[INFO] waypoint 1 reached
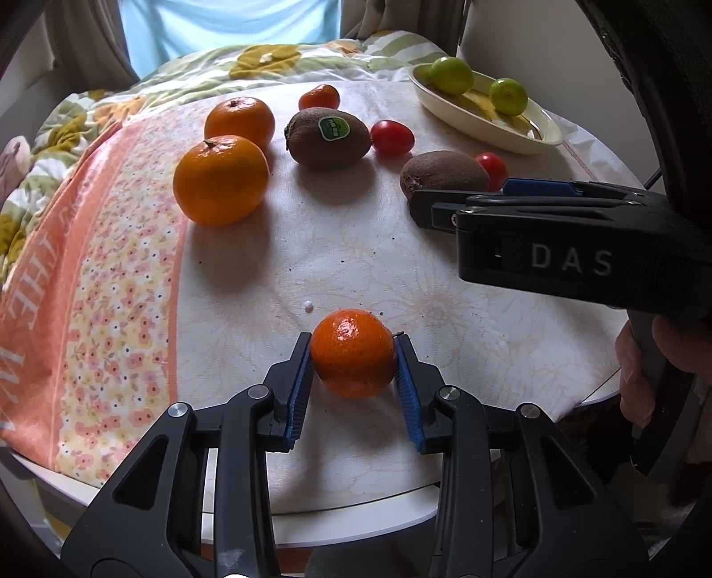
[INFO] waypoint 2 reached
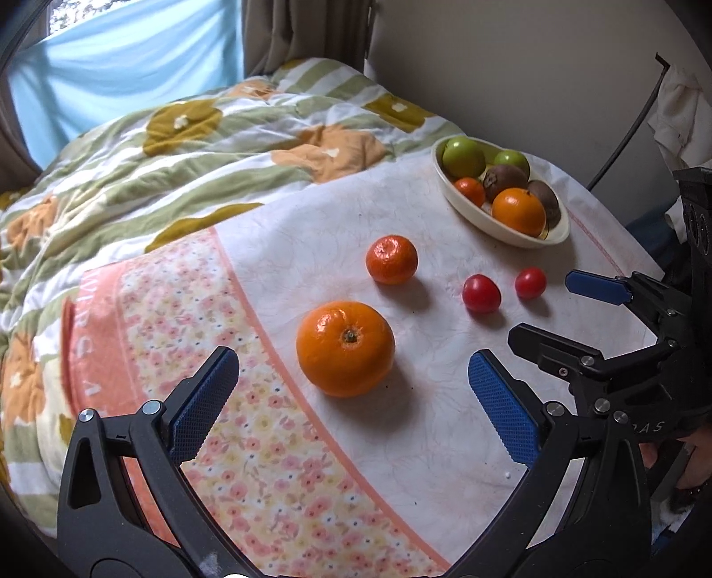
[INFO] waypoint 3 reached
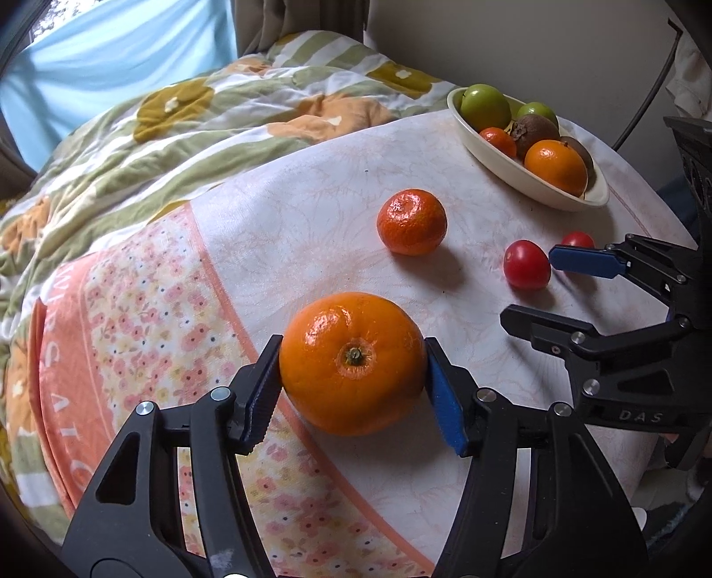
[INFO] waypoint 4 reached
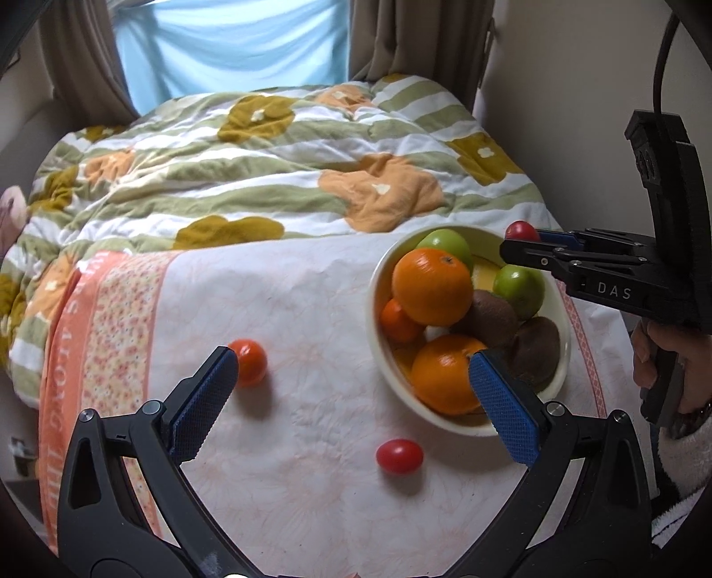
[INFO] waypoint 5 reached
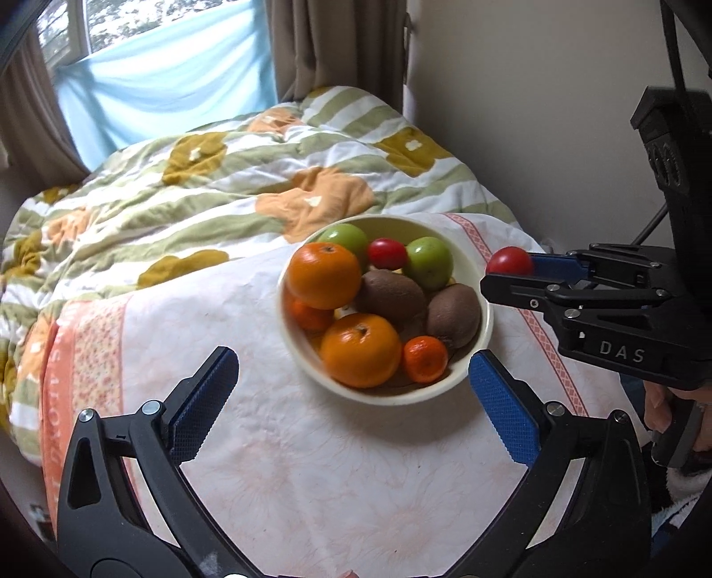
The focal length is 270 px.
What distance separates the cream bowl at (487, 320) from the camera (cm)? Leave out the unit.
22.2

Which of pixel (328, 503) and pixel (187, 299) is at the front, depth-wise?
pixel (328, 503)

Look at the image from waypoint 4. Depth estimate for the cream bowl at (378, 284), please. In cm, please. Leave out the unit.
21.8

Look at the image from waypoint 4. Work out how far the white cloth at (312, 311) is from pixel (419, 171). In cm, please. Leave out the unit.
49.4

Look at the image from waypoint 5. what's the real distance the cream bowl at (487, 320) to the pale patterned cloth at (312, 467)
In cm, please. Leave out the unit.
19.6

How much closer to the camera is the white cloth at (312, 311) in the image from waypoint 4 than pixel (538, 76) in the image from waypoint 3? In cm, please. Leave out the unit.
31.0

